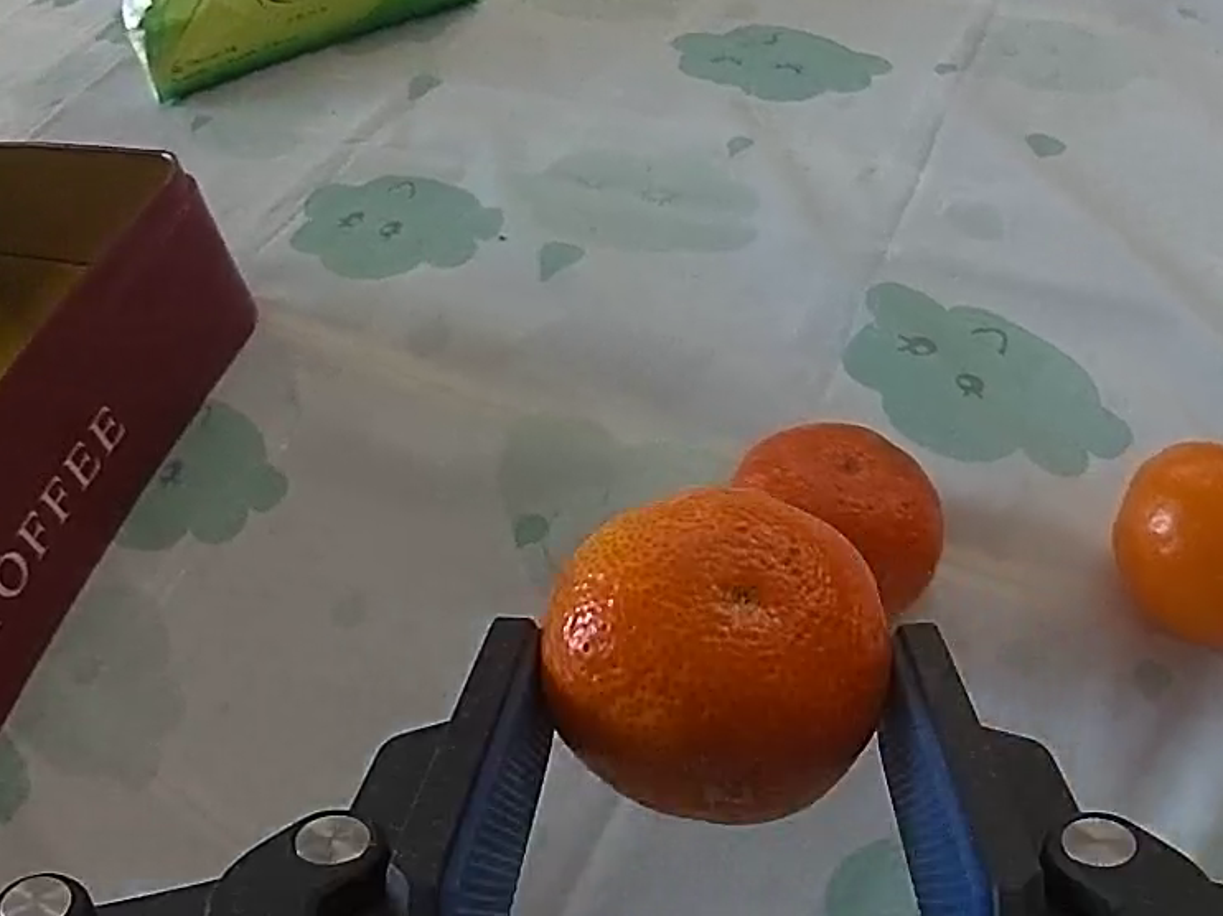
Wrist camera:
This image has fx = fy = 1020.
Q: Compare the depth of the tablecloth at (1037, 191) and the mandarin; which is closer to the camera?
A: the mandarin
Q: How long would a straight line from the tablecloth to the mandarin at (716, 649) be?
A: about 20.0cm
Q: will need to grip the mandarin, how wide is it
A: about 3.8cm
